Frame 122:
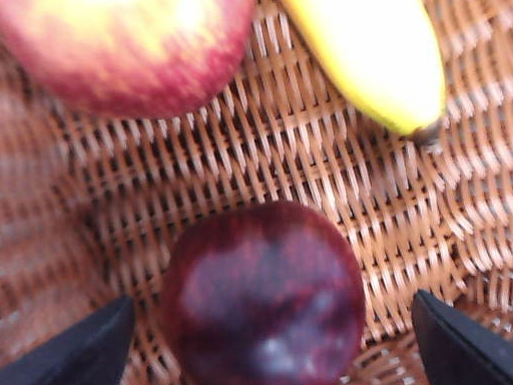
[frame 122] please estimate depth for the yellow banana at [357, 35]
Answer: 13.8 cm
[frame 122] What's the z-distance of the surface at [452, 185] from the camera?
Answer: 17.2 cm
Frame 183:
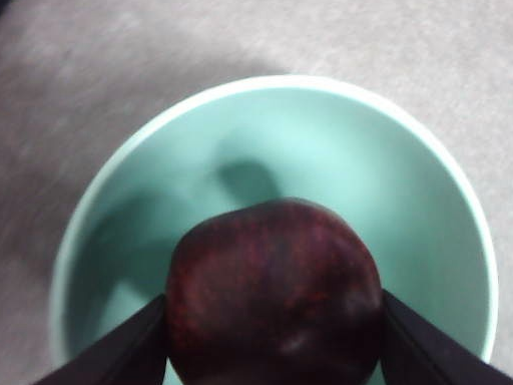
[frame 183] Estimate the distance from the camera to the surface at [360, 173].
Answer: 15.7 cm
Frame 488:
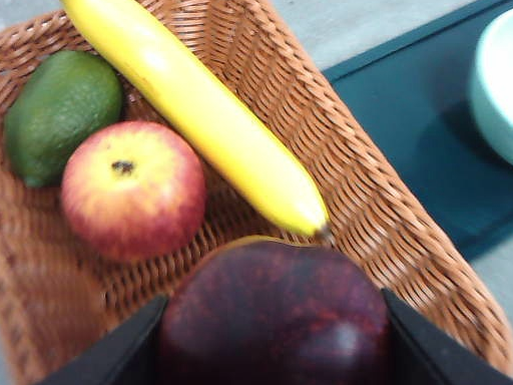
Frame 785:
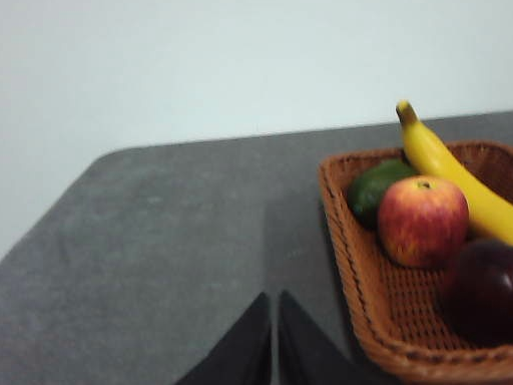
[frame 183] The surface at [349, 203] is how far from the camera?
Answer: 16.8 cm
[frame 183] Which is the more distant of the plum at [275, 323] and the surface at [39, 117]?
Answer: The surface at [39, 117]
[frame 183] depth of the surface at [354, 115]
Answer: 13.4 cm
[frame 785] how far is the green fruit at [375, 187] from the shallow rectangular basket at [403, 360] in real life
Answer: 20.8 cm
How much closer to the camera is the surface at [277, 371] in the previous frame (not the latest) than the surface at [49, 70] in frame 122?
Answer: 3.1 cm
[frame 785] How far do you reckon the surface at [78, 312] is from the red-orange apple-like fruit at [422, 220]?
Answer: 28.5 cm
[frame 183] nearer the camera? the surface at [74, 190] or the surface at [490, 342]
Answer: The surface at [490, 342]
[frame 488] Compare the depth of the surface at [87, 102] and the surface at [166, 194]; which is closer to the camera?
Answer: The surface at [166, 194]
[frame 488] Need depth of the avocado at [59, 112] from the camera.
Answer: 25.0 cm
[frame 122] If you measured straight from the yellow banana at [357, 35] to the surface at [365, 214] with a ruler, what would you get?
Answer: 7.1 cm
